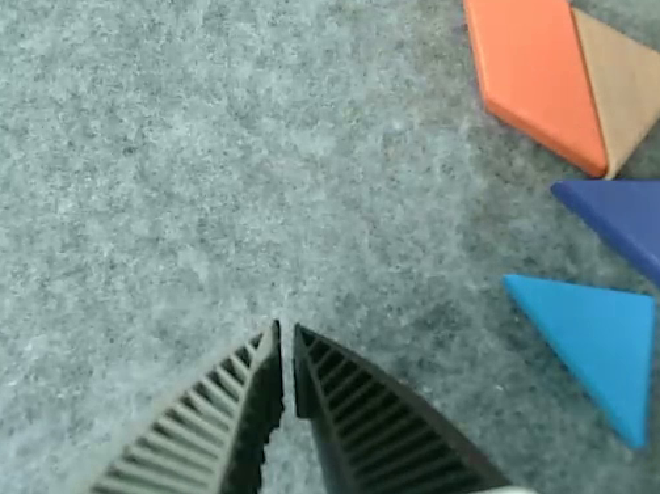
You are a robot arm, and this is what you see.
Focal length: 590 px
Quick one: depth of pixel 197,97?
~171 mm

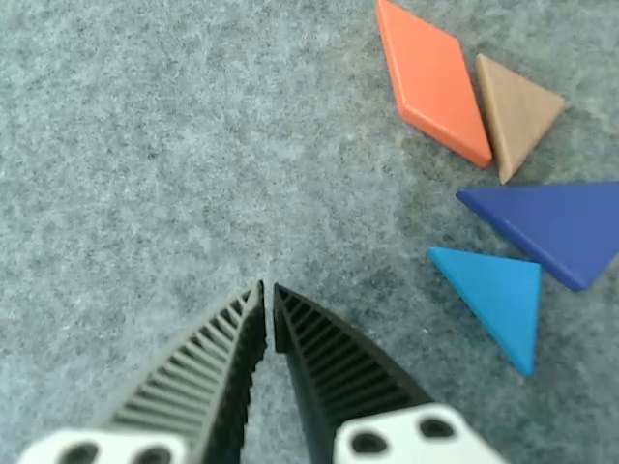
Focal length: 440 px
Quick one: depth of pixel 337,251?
~149 mm

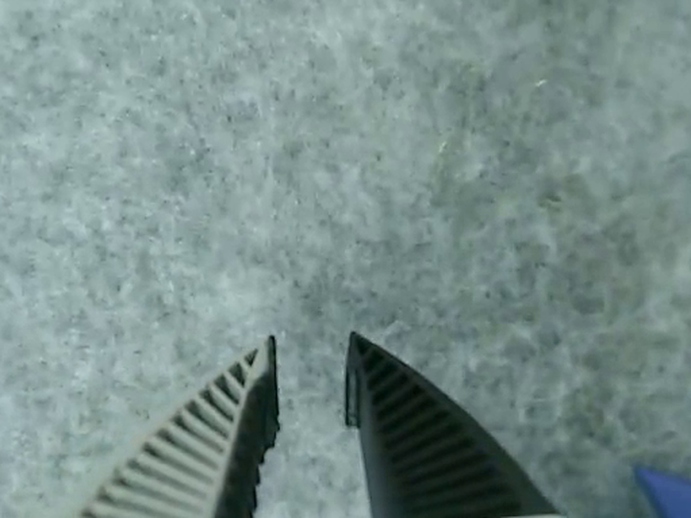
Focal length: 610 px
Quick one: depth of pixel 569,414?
~142 mm

